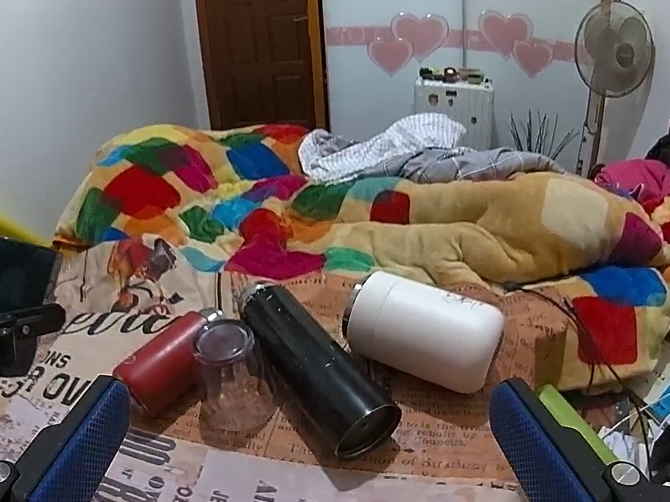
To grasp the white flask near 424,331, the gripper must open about 8 cm.
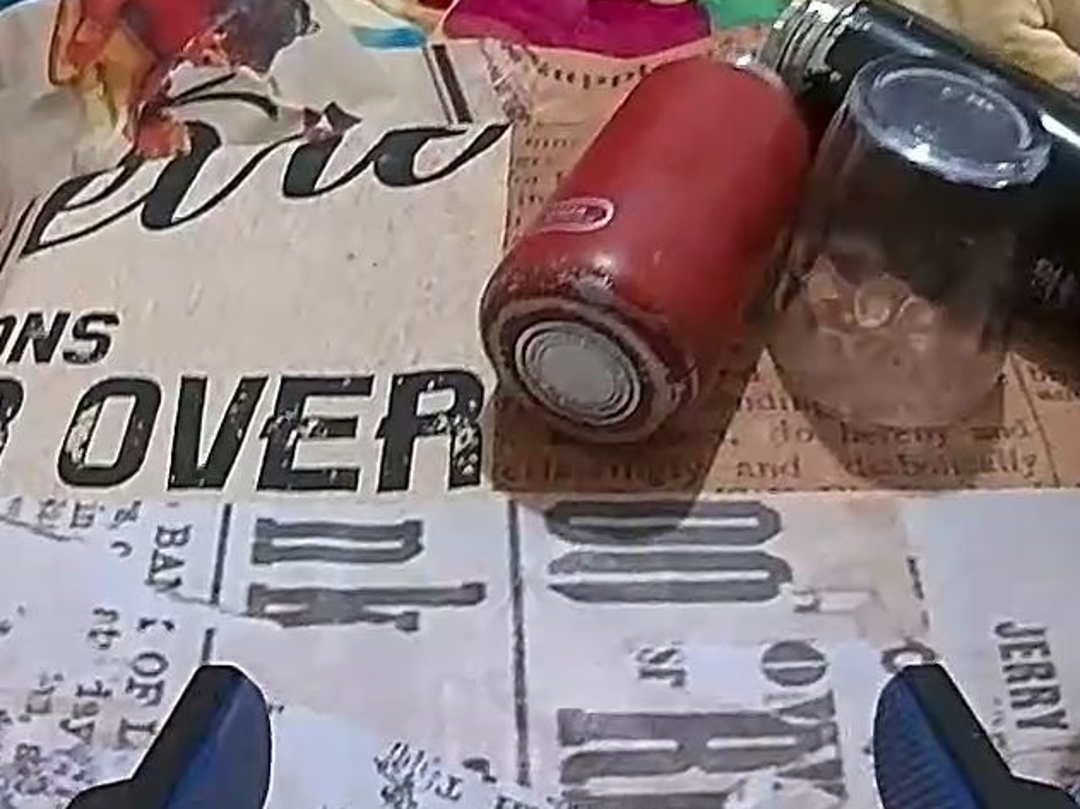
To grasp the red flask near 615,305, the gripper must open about 6 cm.
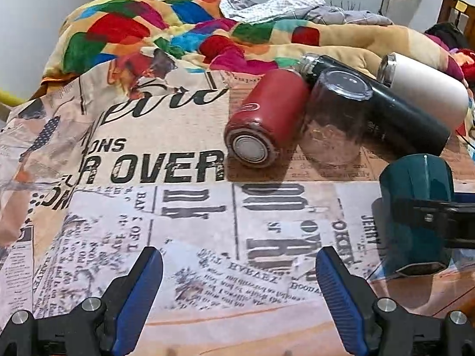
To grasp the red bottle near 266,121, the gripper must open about 6 cm.
